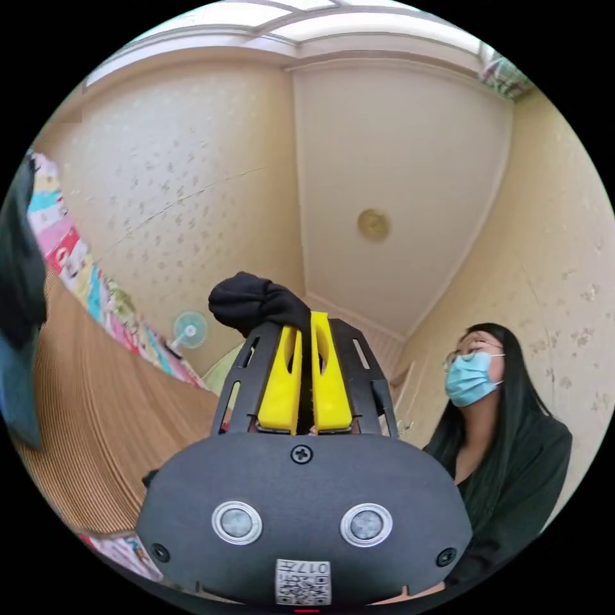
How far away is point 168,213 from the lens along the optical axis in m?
1.118

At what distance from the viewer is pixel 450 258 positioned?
1.907 m

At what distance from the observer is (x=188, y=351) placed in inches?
78.32

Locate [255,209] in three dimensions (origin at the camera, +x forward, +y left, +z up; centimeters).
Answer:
(192.9, 69.1, 127.9)

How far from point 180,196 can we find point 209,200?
0.313 m

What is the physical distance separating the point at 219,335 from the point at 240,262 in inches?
42.00

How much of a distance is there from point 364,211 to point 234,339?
2.717m

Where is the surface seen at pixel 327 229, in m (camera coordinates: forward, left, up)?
(2.705, -0.253, 1.362)

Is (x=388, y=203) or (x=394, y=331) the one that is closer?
(x=388, y=203)

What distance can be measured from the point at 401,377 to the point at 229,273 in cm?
286.9

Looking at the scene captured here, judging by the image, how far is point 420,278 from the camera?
7.770 feet

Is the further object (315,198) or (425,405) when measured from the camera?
(315,198)

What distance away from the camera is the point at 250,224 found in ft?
6.563

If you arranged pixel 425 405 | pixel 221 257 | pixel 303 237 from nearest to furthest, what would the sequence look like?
pixel 425 405 → pixel 221 257 → pixel 303 237

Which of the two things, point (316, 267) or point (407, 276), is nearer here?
point (407, 276)

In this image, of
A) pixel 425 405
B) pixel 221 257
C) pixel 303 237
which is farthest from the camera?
pixel 303 237

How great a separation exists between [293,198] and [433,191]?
1.910 metres

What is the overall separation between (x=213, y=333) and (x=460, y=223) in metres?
3.460

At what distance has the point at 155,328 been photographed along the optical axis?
4.812ft

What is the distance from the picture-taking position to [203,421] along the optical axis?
0.831m

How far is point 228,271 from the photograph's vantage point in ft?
6.747

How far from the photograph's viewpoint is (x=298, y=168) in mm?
2104

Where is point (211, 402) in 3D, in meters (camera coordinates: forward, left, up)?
(1.231, 0.812, -0.716)
